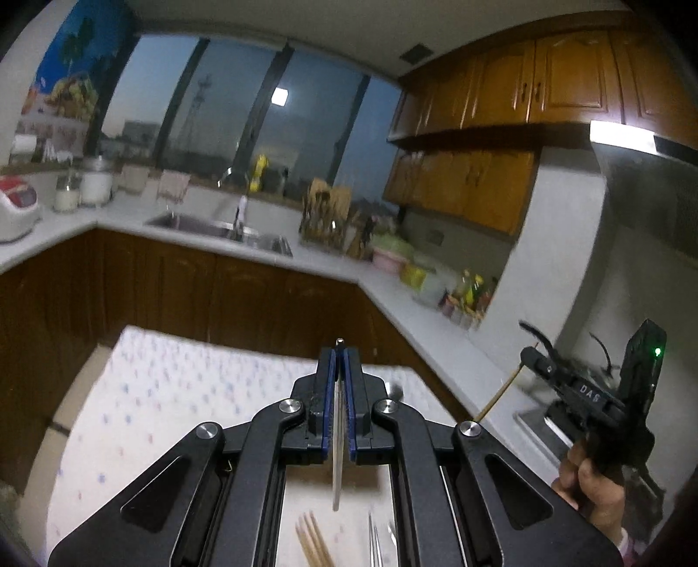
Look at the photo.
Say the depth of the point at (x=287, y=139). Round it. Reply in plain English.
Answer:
The point at (x=287, y=139) sits 1.7 m from the camera.
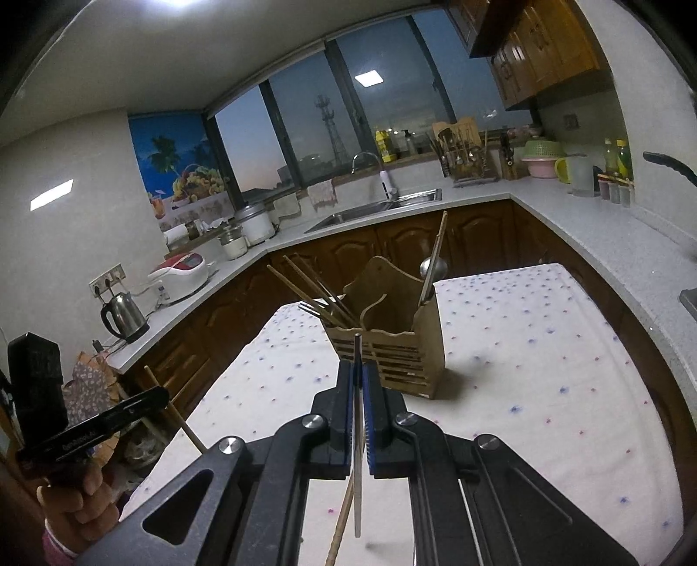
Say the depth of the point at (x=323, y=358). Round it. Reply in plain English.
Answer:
The point at (x=323, y=358) sits 0.5 m from the camera.
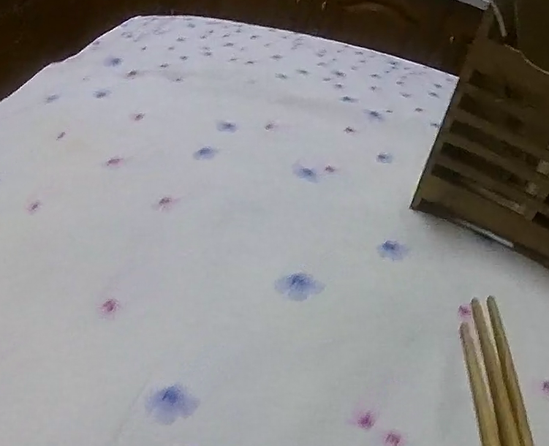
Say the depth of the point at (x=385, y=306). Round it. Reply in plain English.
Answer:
The point at (x=385, y=306) sits 0.2 m from the camera.
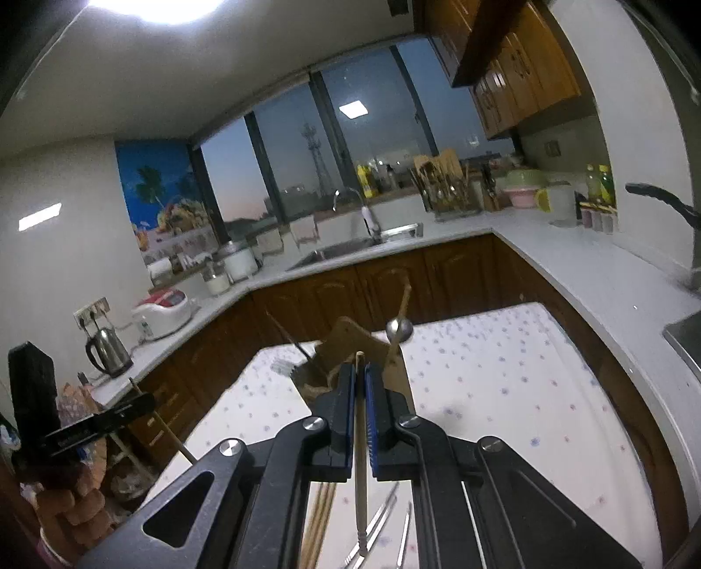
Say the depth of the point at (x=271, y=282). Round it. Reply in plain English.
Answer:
The point at (x=271, y=282) sits 1.5 m from the camera.
